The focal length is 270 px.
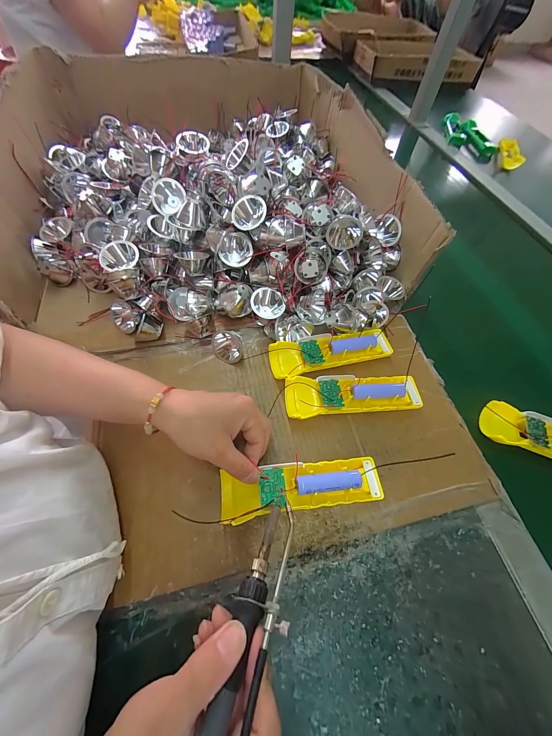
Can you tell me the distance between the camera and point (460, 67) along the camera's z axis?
28.65 inches

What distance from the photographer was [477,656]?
224 millimetres

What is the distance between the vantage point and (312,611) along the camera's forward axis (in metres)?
0.243

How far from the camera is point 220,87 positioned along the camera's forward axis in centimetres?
52.0

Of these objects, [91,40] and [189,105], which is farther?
[91,40]

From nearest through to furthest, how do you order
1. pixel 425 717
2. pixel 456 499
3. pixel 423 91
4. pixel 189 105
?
1. pixel 425 717
2. pixel 456 499
3. pixel 189 105
4. pixel 423 91

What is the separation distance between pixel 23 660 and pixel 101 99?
74.7cm

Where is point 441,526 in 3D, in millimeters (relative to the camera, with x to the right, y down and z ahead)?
(166, 159, 272)

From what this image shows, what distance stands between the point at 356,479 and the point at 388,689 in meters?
0.156

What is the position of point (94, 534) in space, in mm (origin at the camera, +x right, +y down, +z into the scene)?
(-143, 130, 213)

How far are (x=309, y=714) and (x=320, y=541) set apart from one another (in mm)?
115

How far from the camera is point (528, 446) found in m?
0.300

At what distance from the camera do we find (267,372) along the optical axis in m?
0.353

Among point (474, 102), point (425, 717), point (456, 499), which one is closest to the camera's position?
point (425, 717)

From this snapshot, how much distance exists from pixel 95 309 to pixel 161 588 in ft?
1.067

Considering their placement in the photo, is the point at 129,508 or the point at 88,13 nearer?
the point at 129,508

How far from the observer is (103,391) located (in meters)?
0.230

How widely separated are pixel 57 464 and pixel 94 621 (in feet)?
0.394

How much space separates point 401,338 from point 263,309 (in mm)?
197

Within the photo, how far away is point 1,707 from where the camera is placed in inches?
5.33

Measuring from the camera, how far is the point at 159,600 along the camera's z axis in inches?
9.60

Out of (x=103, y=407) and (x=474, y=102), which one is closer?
(x=103, y=407)

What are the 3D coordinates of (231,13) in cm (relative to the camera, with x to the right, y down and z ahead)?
(-13.2, -103.9, 79.3)
